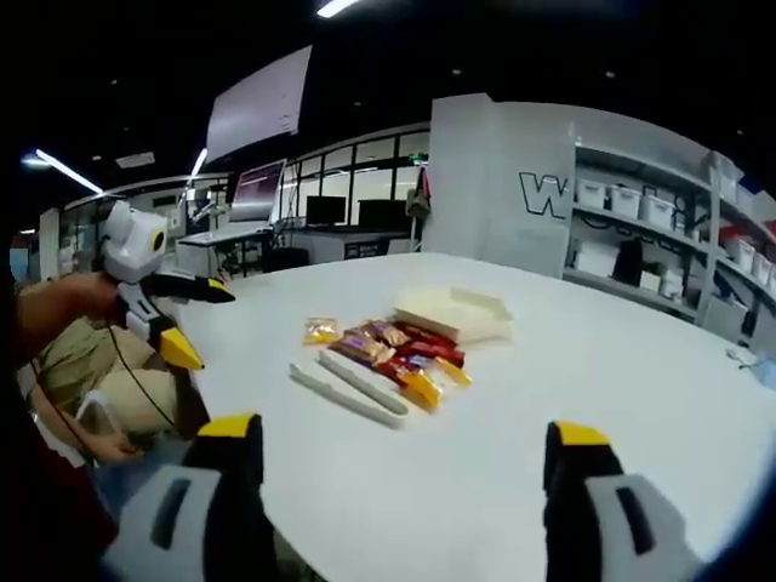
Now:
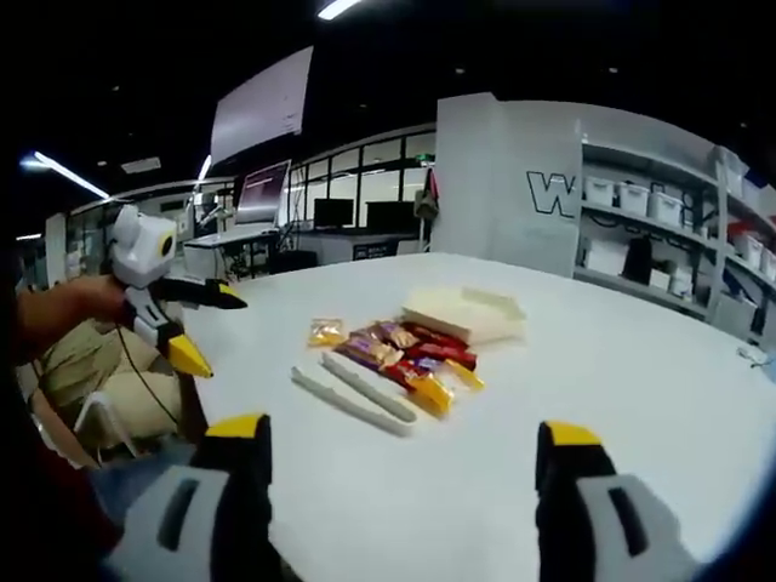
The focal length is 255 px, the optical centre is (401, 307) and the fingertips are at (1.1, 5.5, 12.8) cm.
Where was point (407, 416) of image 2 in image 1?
[399, 409]
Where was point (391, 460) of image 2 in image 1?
[385, 453]
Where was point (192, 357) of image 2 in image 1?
[183, 349]
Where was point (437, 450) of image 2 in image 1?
[427, 442]
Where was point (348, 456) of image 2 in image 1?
[345, 447]
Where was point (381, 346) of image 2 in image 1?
[374, 343]
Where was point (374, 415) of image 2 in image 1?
[368, 408]
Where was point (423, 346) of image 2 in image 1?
[414, 344]
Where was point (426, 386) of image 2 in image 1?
[417, 381]
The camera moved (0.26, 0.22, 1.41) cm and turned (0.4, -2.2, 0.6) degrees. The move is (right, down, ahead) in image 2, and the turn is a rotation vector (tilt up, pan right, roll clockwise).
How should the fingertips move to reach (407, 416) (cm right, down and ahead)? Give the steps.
Same point in image 1: (399, 409)
Lens distortion: small
Without the rotation = (399, 409) rotated by (-0.4, 2.2, -0.6) degrees = (410, 411)
Shift in y = 411 - 416 = -5 px, too small to triangulate
Depth ≈ 20.4 cm
Right of the camera ≈ 0.5 cm
Down from the camera ≈ 9.3 cm
Offset = (right, down, depth) - fingertips = (0.5, 9.3, 20.4) - (1.1, 5.5, 12.8) = (-0.6, 3.8, 7.6) cm
Between the fingers? no
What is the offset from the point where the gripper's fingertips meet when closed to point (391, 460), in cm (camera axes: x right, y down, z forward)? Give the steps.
Same point in image 1: (385, 453)
Lens distortion: too large to triangulate
Depth ≈ 16.5 cm
Right of the camera ≈ -0.8 cm
Down from the camera ≈ 11.4 cm
Offset = (right, down, depth) - fingertips = (-0.8, 11.4, 16.5) - (1.1, 5.5, 12.8) = (-1.9, 5.9, 3.7) cm
Between the fingers? no
